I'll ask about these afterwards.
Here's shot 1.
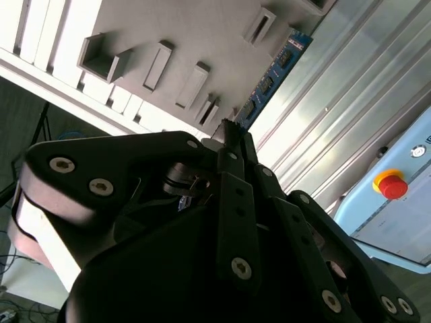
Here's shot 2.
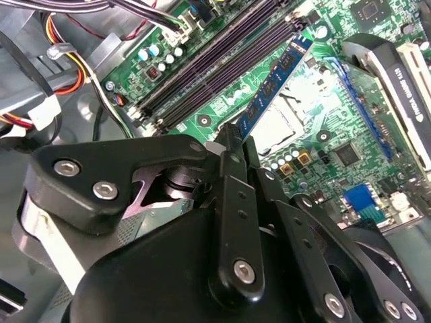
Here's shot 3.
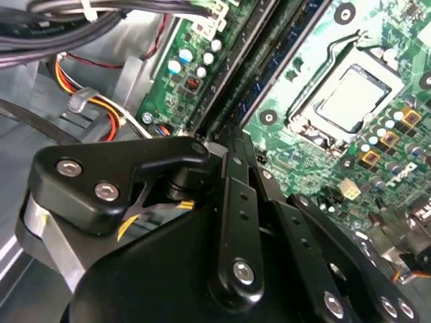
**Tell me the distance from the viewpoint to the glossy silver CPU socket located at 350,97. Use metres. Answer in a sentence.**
It's about 0.175 m away.

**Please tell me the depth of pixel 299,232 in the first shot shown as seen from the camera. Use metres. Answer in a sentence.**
That's 0.090 m.

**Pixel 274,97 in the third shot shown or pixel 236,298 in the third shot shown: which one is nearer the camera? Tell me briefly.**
Looks like pixel 236,298 in the third shot shown.

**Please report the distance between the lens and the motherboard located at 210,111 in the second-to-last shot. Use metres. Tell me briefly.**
Approximately 0.233 m.

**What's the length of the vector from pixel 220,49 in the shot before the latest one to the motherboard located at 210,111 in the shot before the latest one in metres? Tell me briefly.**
roughly 0.053 m

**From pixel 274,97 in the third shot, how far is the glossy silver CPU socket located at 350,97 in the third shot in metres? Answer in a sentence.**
I get 0.049 m.

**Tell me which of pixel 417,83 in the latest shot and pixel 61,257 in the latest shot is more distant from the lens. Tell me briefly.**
pixel 417,83 in the latest shot

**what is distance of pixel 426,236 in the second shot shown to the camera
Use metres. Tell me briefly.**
Roughly 0.209 m.

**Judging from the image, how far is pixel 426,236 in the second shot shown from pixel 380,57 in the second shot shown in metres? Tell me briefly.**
About 0.158 m apart.

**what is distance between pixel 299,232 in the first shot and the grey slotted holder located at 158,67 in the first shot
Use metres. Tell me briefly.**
Roughly 0.266 m in a straight line.

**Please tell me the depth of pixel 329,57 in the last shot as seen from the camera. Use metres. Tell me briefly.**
Depth: 0.166 m.

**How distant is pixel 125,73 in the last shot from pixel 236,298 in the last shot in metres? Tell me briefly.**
About 0.162 m.

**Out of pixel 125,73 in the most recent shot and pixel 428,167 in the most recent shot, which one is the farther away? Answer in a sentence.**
Pixel 428,167 in the most recent shot is farther.

